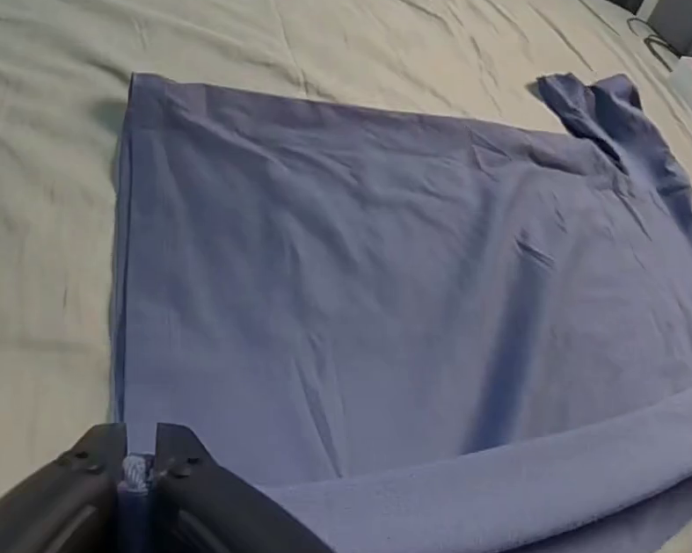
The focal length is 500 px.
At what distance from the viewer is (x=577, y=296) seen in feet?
1.16

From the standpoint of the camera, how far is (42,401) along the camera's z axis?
0.18 metres

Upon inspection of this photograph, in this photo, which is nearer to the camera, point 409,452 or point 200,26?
point 409,452

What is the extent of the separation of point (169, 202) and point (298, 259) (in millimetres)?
76

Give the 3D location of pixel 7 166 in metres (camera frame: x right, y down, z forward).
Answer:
(-0.182, -0.059, 0.223)

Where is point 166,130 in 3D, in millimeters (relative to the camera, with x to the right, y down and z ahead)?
(-106, -89, 280)

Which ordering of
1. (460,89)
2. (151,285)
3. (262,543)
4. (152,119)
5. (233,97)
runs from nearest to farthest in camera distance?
(262,543), (151,285), (152,119), (233,97), (460,89)

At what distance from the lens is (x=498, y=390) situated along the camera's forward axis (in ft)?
0.91

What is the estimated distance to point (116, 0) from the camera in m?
0.35

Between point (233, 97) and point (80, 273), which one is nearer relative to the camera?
point (80, 273)

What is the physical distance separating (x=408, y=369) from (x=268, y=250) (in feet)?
0.32

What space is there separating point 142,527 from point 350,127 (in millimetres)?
311

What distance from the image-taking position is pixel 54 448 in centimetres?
16.9

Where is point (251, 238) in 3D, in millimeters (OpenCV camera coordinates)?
(-50, -20, 263)

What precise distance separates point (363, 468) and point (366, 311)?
0.268 ft

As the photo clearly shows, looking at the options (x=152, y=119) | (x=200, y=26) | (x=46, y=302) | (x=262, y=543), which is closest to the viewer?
(x=262, y=543)

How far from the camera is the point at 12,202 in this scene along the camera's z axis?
0.701 feet

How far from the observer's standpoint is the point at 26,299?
0.19m

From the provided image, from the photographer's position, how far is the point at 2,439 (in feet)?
0.53

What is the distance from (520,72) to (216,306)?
470 millimetres

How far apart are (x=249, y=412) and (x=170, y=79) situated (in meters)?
0.23

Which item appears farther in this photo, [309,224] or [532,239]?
[532,239]

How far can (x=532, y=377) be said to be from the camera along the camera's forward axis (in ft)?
0.96
